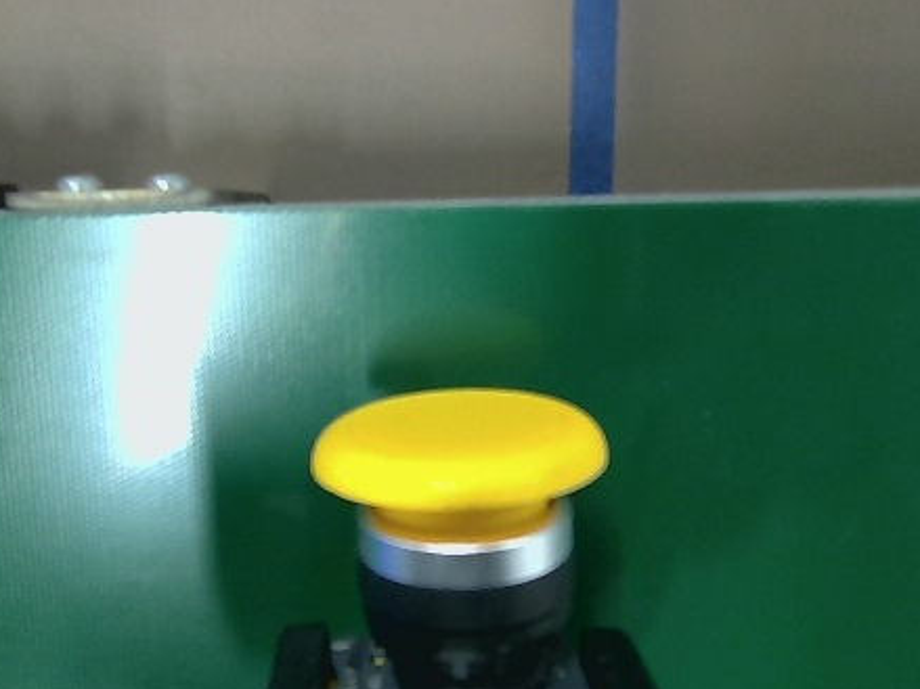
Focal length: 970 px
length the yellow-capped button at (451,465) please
4.1 cm
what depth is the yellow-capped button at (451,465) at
12.8 cm
